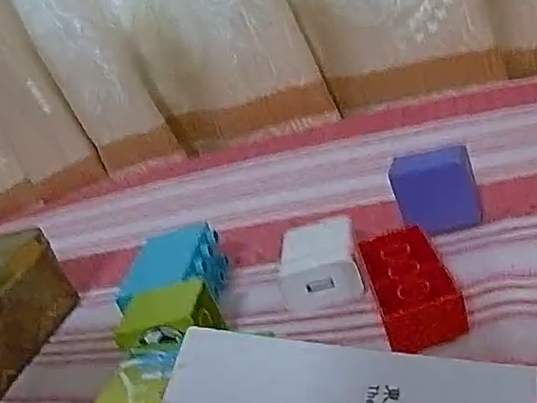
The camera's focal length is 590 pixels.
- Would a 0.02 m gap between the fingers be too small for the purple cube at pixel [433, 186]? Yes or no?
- yes
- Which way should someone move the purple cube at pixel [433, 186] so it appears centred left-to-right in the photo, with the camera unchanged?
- left
